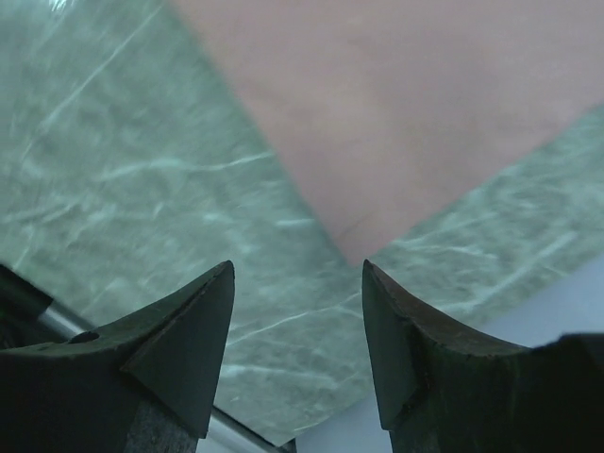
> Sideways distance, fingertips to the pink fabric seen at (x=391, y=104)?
With respect to the gripper tips, the lateral displacement of the pink fabric seen at (x=391, y=104) is 0.050 metres to the right.
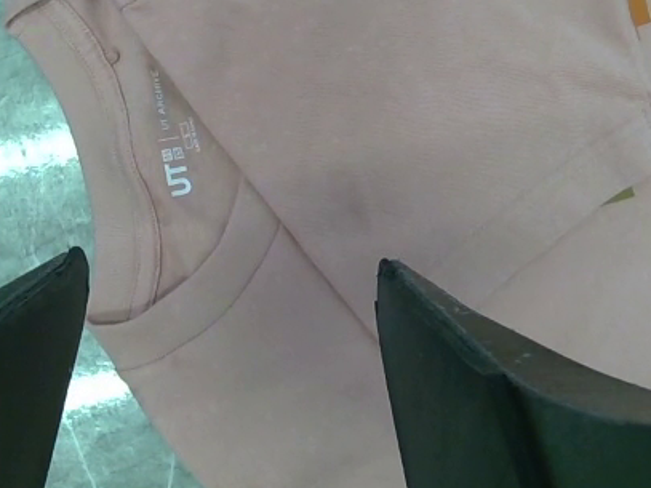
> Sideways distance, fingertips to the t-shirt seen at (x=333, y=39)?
With respect to the gripper tips, the lateral displacement of the t-shirt seen at (x=333, y=39) is 0.038 metres to the right.
